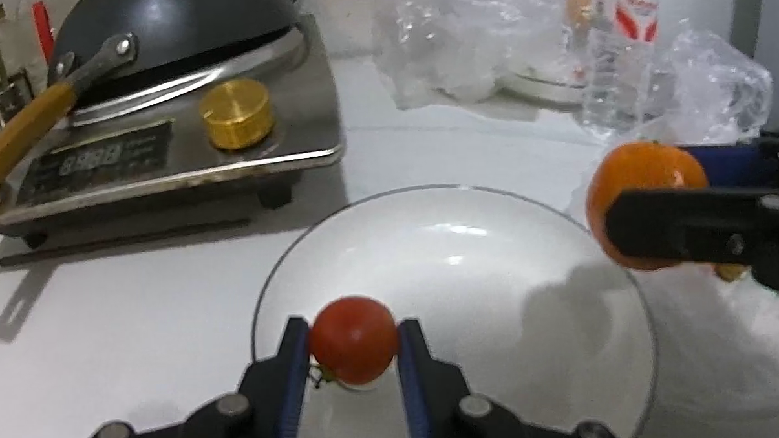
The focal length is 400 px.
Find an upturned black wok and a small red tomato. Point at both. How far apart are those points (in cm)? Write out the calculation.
Upturned black wok: pixel (179, 9), depth ≈ 28.3 cm
Small red tomato: pixel (353, 340), depth ≈ 11.1 cm
Offset in the image plane ≈ 27.0 cm
Depth offset = 28.3 − 11.1 = 17.2 cm
Distance = √(offset in the image plane² + depth offset²) = √(27.0² + 17.2²) = 32.0 cm
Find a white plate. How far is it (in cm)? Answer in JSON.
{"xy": [457, 229], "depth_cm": 21.8}
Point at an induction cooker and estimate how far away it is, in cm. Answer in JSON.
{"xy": [172, 151], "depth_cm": 21.2}
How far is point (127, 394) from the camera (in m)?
0.166
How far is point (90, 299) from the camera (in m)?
0.219
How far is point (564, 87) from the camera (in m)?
0.354
